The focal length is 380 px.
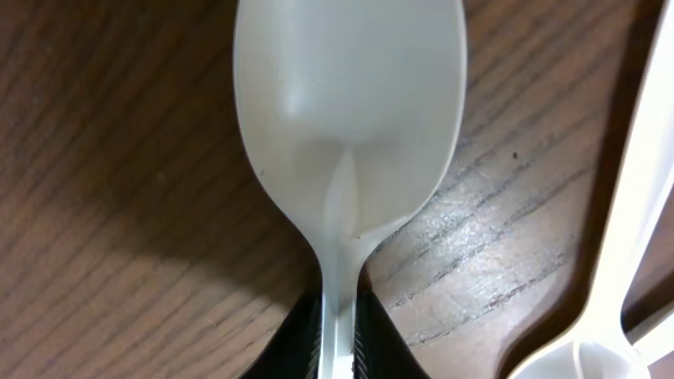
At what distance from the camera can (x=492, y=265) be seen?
3.59 inches

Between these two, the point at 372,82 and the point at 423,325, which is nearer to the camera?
the point at 372,82

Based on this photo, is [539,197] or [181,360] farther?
[181,360]

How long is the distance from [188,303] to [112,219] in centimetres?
2.8

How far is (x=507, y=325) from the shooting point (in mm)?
100

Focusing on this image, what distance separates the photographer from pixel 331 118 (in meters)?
0.075

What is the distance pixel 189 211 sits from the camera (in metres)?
0.084

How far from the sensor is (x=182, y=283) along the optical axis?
0.309ft

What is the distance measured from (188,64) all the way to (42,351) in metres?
0.094

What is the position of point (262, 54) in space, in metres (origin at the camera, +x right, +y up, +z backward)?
(-0.014, 0.025, -0.069)

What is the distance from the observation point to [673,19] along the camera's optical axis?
0.065 m

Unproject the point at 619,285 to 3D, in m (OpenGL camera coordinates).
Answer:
(0.067, -0.023, -0.089)

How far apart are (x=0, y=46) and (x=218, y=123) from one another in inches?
1.63

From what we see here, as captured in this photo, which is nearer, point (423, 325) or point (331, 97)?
point (331, 97)

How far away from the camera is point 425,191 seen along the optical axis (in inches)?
3.22

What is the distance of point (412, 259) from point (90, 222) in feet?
0.246

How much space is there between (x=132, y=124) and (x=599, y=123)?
0.094 meters

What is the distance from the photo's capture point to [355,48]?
6.9cm

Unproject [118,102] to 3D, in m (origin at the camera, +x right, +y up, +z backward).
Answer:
(-0.043, 0.017, -0.073)

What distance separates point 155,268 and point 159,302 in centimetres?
1.1

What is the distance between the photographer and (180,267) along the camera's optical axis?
3.61 inches
